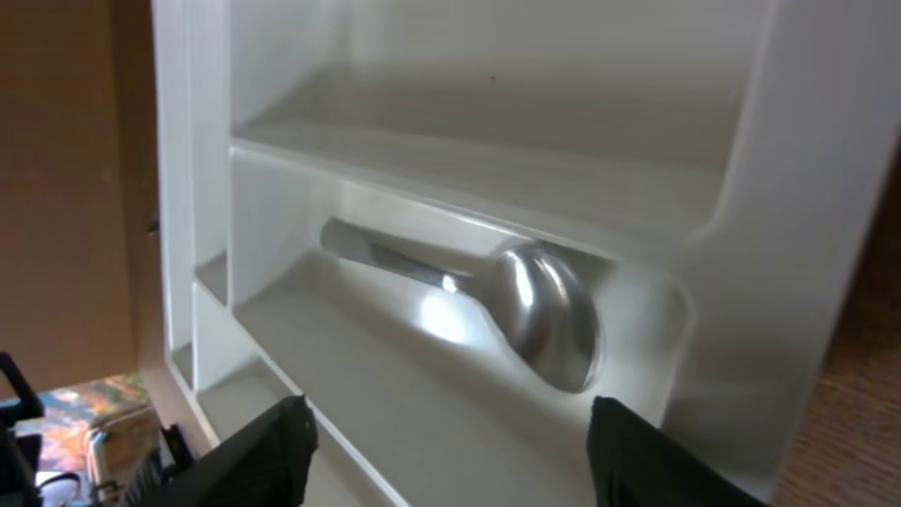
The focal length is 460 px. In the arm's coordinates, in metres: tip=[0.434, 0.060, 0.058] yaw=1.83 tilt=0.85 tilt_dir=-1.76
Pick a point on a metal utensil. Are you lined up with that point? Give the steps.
Metal utensil: at (530, 293)
Where the gripper would land if lowered vertically: (602, 351)
Offset right in the picture ~ -0.023 m
Offset up in the picture ~ 0.015 m
Picture right, in the arm's axes = (cos(yaw), sin(yaw)) = (cos(1.83), sin(1.83)) = (-0.256, 0.967)
Picture up, in the arm's axes = (-sin(yaw), cos(yaw)) = (-0.967, -0.256)
Move = offset right * picture right + offset up * picture up = -0.023 * (-0.256, 0.967) + 0.015 * (-0.967, -0.256) = (-0.009, -0.026) m
New position = tip + move = (0.434, 0.060) + (-0.009, -0.026) = (0.425, 0.034) m
Distance to move = sqrt((-0.009)**2 + (-0.026)**2) = 0.028 m
Lined up (within 0.02 m)? 0.028 >= 0.02, so no
